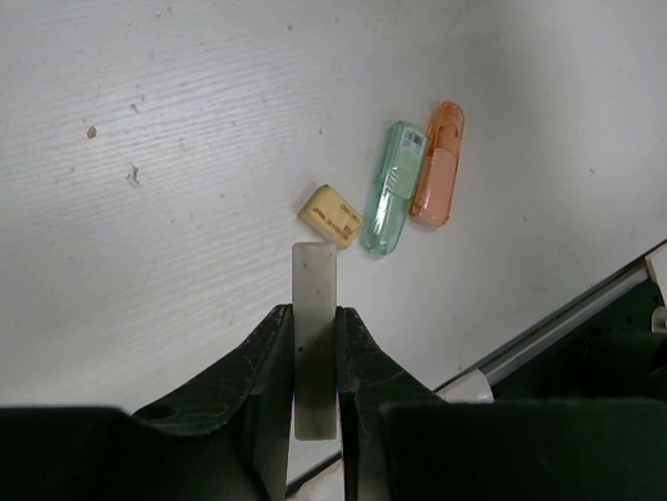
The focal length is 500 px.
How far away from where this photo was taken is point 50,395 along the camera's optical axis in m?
0.225

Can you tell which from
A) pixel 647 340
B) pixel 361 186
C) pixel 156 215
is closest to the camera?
pixel 156 215

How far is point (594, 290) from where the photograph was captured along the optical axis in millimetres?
395

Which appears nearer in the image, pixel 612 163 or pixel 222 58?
pixel 222 58

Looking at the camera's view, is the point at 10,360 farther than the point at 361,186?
No

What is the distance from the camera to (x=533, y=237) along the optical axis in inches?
14.54

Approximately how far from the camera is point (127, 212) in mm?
247

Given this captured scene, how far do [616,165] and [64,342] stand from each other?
0.425 meters

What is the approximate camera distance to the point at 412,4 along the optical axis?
1.112ft

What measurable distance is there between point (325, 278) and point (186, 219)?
14.5 cm

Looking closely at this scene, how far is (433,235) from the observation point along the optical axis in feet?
1.079

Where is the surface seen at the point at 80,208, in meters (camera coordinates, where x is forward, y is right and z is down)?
(0.238, -0.121, -0.020)

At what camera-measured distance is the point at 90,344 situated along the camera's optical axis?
23.4 centimetres

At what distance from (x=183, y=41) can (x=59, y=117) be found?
0.248 feet

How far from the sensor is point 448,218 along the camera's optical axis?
12.67 inches

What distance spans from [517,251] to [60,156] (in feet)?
0.965

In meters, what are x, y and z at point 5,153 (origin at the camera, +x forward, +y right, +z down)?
(0.226, -0.149, -0.044)

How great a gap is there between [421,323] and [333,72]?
16.5 cm

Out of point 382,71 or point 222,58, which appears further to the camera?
point 382,71

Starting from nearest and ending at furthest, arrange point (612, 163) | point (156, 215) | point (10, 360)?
point (10, 360) < point (156, 215) < point (612, 163)

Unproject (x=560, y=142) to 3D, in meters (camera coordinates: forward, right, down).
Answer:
(0.392, 0.177, -0.084)

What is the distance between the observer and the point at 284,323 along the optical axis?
127 mm

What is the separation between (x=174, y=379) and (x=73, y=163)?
116mm
